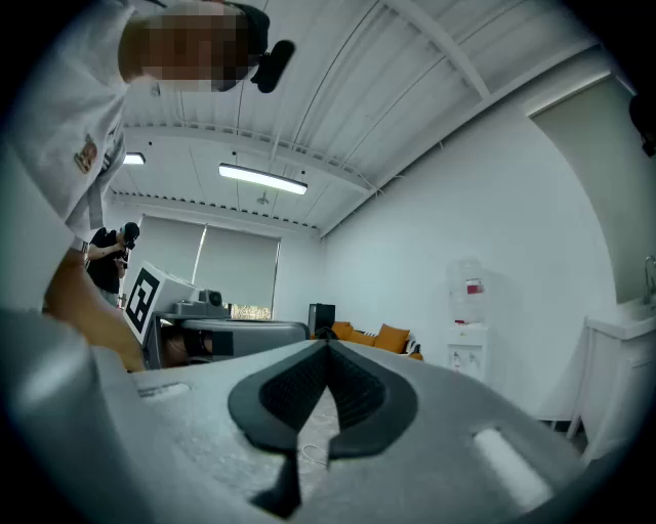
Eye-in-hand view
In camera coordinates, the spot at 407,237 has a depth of 1.74 metres.
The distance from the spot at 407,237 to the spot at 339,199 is 1.58 metres.
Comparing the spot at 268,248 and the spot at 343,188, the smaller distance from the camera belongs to the spot at 343,188.
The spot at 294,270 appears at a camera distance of 3.57 metres.
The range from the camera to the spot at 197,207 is 2.68 metres.
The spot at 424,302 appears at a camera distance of 1.40 metres.
